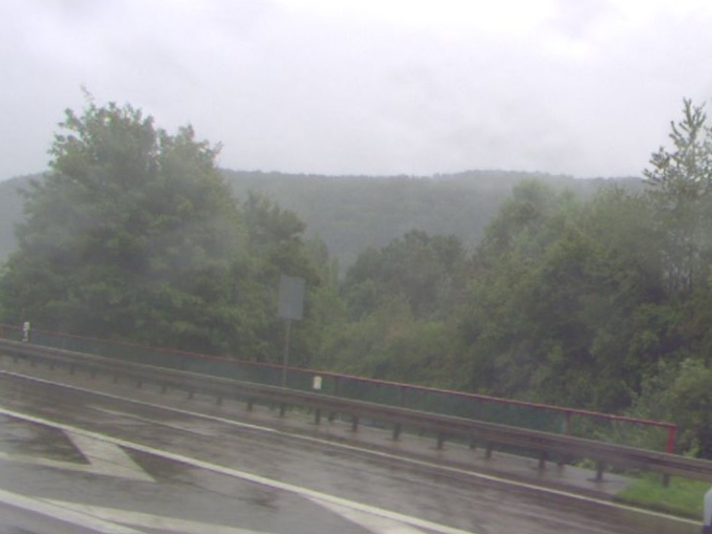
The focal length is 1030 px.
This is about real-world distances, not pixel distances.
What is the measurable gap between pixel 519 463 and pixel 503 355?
4963 cm

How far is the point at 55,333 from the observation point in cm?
4300

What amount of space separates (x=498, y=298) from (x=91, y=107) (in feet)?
103

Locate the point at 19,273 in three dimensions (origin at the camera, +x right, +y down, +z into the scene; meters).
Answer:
(-11.50, 0.39, 41.15)

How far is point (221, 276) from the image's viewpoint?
39.5 m

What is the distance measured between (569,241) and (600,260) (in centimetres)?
739

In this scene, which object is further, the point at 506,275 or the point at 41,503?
the point at 506,275

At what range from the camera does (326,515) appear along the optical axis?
10481mm

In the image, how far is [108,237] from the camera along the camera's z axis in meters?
41.2

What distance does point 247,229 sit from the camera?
4987 cm

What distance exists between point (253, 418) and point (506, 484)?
30.6ft

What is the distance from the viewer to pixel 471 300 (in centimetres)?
7397

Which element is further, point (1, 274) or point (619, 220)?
point (619, 220)

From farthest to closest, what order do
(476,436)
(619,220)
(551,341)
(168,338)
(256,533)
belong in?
(551,341) → (619,220) → (168,338) → (476,436) → (256,533)

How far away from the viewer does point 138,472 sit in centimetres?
1221

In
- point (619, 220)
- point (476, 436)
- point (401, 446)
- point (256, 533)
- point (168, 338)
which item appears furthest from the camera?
point (619, 220)

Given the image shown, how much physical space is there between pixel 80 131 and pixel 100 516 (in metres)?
33.9

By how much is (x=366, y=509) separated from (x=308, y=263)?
4018 cm

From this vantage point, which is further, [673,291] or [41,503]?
[673,291]

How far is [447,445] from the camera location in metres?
21.0

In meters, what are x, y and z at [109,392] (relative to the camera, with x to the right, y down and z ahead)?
(-6.11, 3.18, 28.78)

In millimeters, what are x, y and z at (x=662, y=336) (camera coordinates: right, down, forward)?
(16584, 3441, 55187)

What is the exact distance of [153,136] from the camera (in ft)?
135
